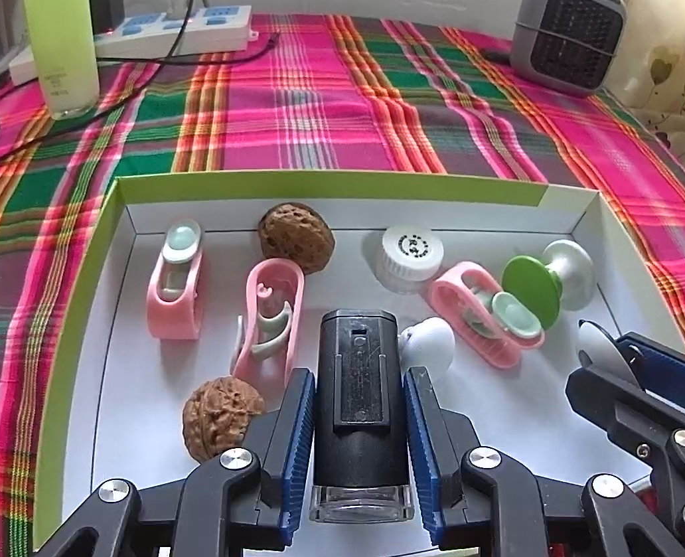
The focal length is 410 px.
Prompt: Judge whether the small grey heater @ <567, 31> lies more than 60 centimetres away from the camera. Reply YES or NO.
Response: NO

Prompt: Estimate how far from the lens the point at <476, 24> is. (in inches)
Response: It's 20.1 inches away.

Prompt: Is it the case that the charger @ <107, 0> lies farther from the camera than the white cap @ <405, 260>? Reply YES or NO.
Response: YES

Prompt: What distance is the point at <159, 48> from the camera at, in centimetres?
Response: 29.4 centimetres from the camera.

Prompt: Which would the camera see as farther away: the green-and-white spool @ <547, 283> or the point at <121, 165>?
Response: The point at <121, 165> is deeper.

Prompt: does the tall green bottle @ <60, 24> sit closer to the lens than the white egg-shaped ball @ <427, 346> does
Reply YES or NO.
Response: NO

